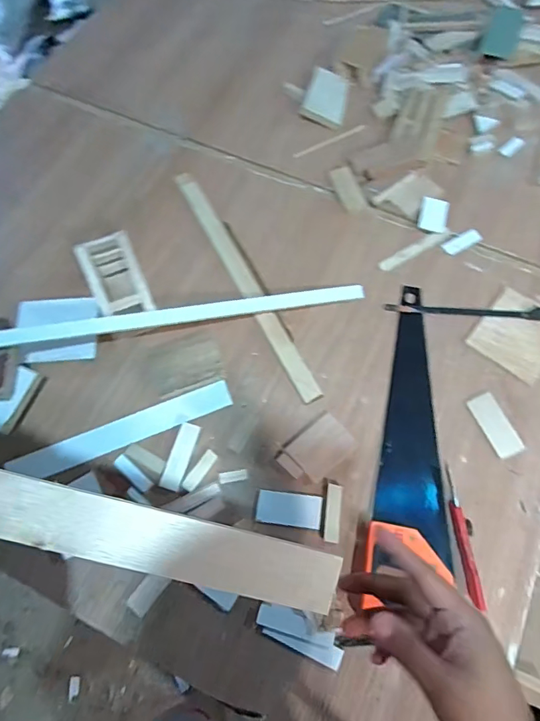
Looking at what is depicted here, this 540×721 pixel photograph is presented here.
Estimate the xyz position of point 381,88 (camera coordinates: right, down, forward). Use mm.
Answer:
(229, -558, 971)

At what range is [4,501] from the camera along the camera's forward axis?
30.8 cm

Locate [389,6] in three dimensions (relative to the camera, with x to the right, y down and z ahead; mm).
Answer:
(269, -799, 1067)

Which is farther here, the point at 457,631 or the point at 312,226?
the point at 312,226

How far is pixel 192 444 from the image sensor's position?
0.680 metres

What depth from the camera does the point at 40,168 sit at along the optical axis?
0.917 m

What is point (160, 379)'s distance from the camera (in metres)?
0.729

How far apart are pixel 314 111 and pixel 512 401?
26.36 inches

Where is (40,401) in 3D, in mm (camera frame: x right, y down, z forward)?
(-350, 63, 721)

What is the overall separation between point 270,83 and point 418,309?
58.1 cm

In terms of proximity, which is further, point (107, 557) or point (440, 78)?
point (440, 78)

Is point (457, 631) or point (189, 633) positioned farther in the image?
point (189, 633)

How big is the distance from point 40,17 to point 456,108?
7.304ft

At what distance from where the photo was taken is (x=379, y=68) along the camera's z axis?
3.282ft

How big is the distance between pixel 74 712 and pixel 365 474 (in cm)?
111.3

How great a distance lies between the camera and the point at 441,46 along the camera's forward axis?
1.015 meters

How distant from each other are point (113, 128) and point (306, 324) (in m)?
0.576

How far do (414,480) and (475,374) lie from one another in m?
0.198

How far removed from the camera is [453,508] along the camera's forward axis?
0.644m

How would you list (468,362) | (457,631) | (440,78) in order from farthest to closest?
1. (440,78)
2. (468,362)
3. (457,631)

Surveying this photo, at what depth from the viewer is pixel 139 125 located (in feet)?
3.124

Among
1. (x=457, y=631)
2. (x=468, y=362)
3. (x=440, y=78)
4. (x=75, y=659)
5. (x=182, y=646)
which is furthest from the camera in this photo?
(x=75, y=659)

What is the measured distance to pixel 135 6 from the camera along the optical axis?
1154mm
